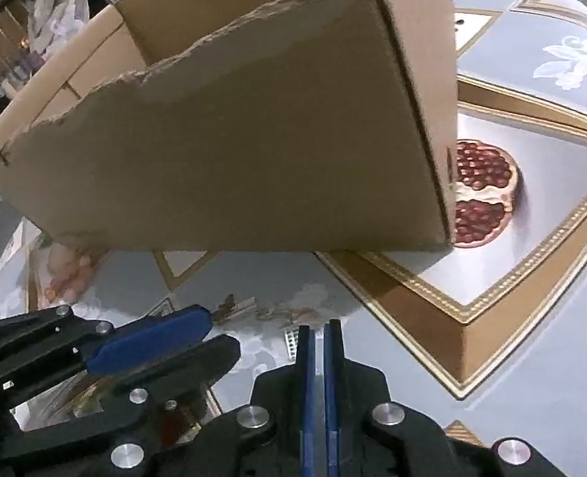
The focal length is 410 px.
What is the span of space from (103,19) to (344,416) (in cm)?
39.2

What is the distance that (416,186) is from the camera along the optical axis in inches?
4.94

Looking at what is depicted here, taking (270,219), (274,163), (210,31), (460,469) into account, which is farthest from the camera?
(210,31)

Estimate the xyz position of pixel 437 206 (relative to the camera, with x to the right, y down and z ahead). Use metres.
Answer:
(0.049, -0.011, 0.132)

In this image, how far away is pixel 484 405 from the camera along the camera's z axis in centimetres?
11.4

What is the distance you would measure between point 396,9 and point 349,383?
9.0 cm

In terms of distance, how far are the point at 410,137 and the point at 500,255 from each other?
67 mm

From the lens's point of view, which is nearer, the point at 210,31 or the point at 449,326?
the point at 449,326

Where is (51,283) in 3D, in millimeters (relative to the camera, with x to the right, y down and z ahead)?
(-193, 35, 280)

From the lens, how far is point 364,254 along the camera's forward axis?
0.170m

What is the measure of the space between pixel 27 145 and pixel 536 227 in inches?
9.10

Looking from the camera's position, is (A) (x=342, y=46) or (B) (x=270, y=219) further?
(B) (x=270, y=219)

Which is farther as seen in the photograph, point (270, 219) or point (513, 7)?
point (513, 7)

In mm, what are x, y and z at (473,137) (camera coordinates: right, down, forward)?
(87, -49, 178)

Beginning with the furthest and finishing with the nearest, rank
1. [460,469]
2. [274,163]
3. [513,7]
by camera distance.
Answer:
[513,7] > [274,163] > [460,469]

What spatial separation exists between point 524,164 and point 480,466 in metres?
0.135

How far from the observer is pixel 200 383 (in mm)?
144

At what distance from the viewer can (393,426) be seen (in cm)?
7.4

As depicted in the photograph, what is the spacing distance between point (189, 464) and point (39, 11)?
2.416m

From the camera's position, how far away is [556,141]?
15.0 cm

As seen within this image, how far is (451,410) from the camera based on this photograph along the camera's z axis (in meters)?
0.119

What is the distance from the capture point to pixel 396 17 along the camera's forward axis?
0.081 m

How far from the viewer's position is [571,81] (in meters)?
0.158
